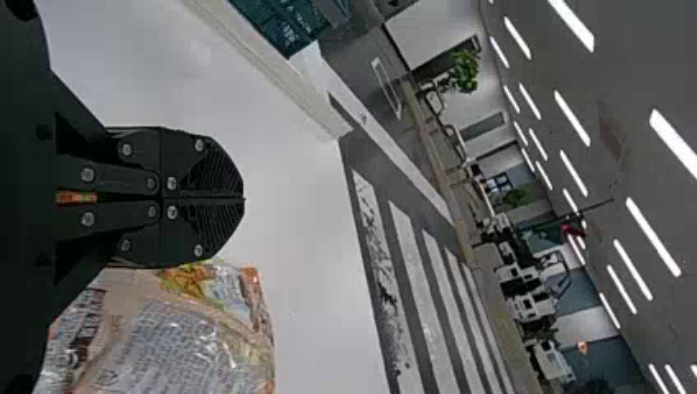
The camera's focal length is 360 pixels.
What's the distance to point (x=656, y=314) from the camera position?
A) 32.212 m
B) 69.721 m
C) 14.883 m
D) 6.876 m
D
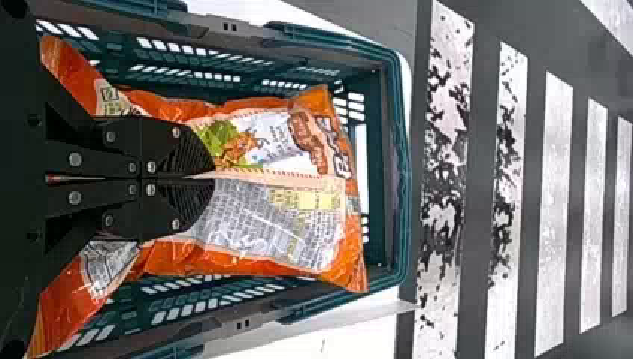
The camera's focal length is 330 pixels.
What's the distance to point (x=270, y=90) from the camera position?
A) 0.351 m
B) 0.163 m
A
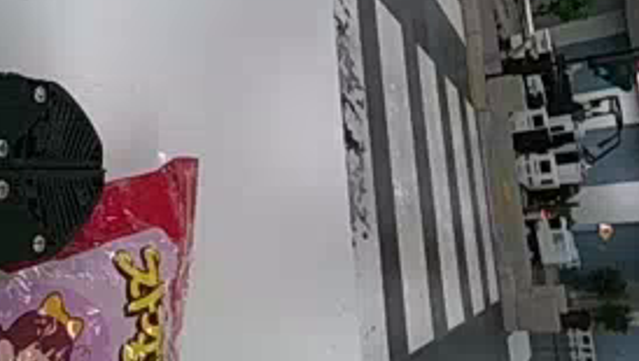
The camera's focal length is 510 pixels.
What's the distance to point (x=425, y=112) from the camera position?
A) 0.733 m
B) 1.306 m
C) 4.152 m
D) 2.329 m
C
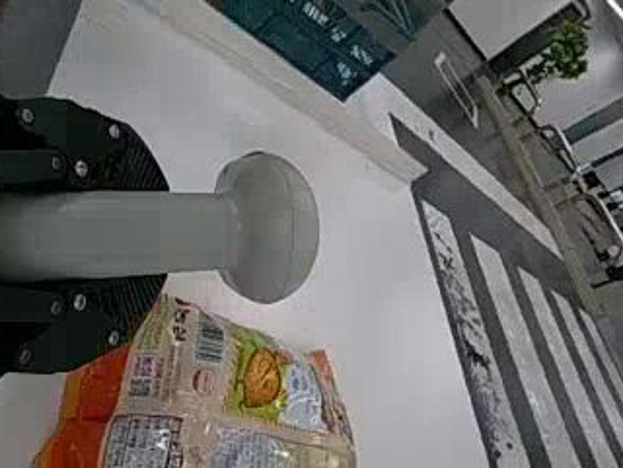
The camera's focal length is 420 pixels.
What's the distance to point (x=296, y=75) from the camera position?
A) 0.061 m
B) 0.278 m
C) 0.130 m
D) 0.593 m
D
